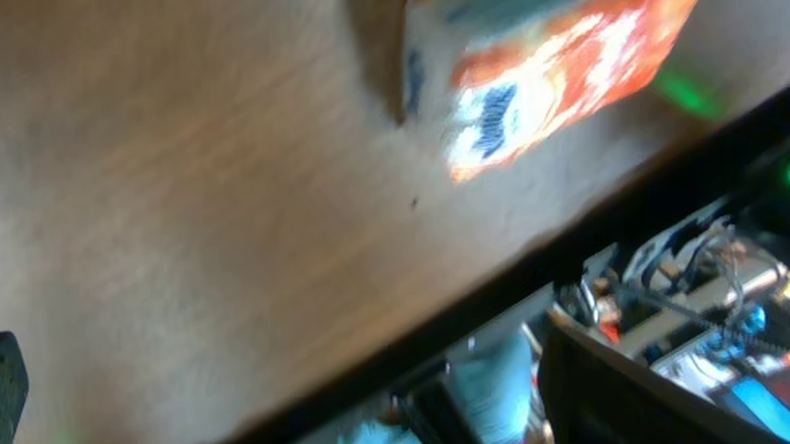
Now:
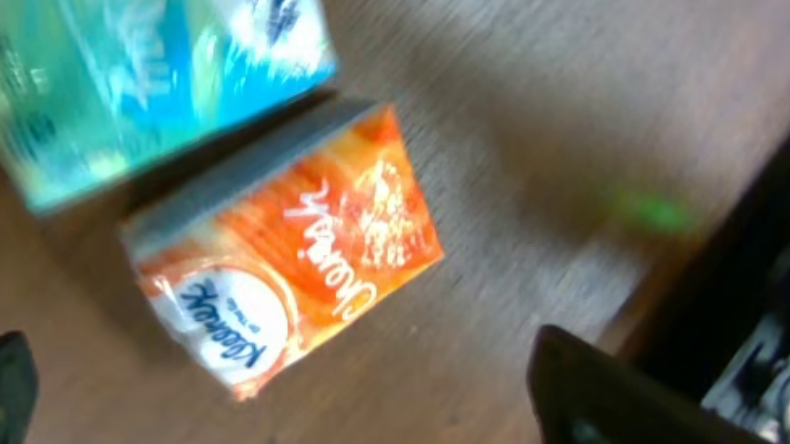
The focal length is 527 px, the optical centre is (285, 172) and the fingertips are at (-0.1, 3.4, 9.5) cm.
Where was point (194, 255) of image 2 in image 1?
[516, 56]
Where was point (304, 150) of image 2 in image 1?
out of view
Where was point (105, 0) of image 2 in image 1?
out of view
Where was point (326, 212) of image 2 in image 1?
[628, 33]
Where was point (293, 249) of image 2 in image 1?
[586, 64]
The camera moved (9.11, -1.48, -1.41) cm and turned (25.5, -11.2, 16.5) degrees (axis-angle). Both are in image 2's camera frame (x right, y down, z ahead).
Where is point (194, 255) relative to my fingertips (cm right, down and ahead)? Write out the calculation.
Match in image 1: (516, 56)
Lens distortion: small
Corrected for the turn = (516, 56) rotated by (-25.5, 11.2, -16.5) degrees = (630, 209)
Disparity in x = 630 - 194 = 436 px
Pixels from centre = 630 - 285 = 345 px
Depth = (focal length * move right - pixels from centre * move ahead) / disparity = (527 * 9.11 - 345 * (-1.41)) / 436 = (4800.97 - (-486.45)) / 436 = 5287.42 / 436 = 12.1 cm
Right of the camera = (x - centre x) * depth / focal length = (194 - 285) * 12.1 / 527 = -2.1 cm
Down from the camera = (y - centre y) * depth / focal length = (255 - 172) * 12.1 / 527 = 1.9 cm
From the fingertips = (right, down, depth) - fingertips = (-2.1, 1.9, 12.1) - (-0.1, 3.4, 9.5) = (-2.0, -1.5, 2.6) cm
Is that point where the fingertips would close? no
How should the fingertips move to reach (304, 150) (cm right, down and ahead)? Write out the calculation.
Match in image 1: out of view, so can't triangulate
Estimated depth: about 12.8 cm
Right of the camera = (x - centre x) * depth / focal length = (304 - 285) * 12.8 / 527 = 0.5 cm
Down from the camera = (y - centre y) * depth / focal length = (150 - 172) * 12.8 / 527 = -0.5 cm
From the fingertips = (right, down, depth) - fingertips = (0.5, -0.5, 12.8) - (-0.1, 3.4, 9.5) = (0.6, -3.9, 3.3) cm
Is that point where the fingertips would close? no
